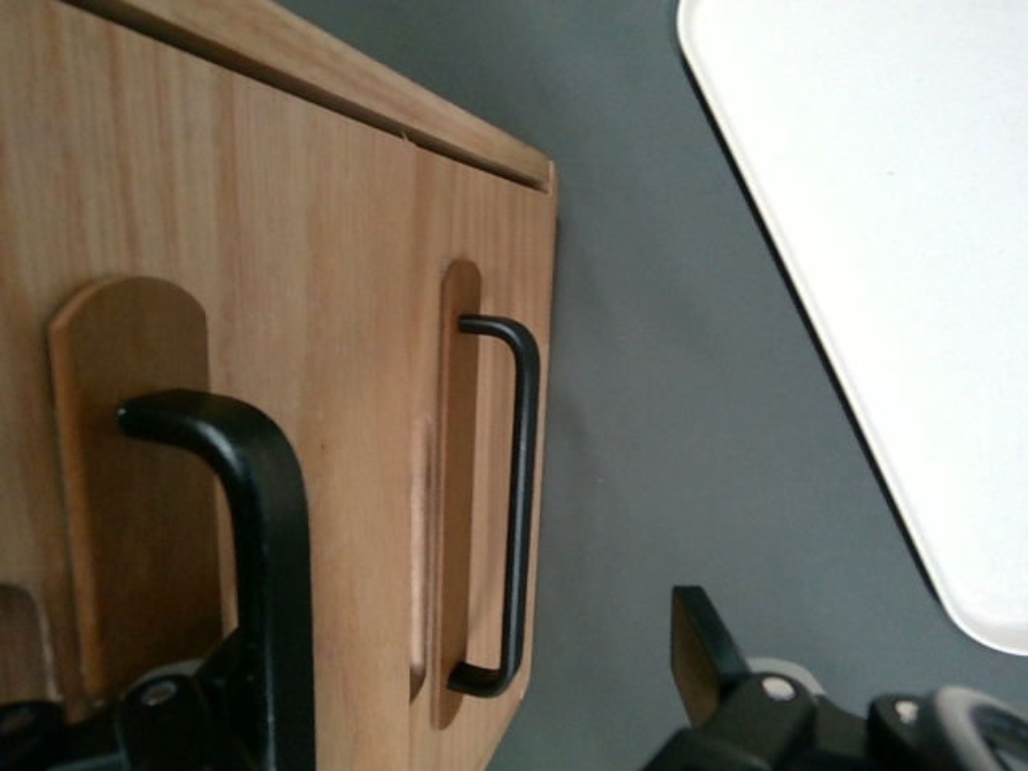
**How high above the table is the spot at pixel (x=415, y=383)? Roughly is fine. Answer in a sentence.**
It's 17 centimetres up.

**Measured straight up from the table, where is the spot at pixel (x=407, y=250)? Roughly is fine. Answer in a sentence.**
Its height is 17 centimetres.

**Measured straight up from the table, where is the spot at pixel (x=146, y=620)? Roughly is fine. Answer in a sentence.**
It's 28 centimetres up.

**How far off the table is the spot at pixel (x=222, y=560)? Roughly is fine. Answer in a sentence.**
Its height is 26 centimetres.

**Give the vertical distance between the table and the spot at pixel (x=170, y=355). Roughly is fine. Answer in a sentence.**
Its height is 27 centimetres.

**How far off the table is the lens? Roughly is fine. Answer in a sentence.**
The camera is at 36 centimetres.

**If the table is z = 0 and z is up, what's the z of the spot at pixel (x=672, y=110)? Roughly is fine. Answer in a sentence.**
It's 0 centimetres up.

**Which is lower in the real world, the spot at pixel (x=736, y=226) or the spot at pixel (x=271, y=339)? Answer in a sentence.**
The spot at pixel (x=736, y=226) is lower.

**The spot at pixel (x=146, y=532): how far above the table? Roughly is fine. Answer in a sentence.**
Its height is 28 centimetres.

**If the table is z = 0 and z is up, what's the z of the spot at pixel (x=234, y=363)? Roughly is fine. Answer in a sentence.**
Its height is 25 centimetres.

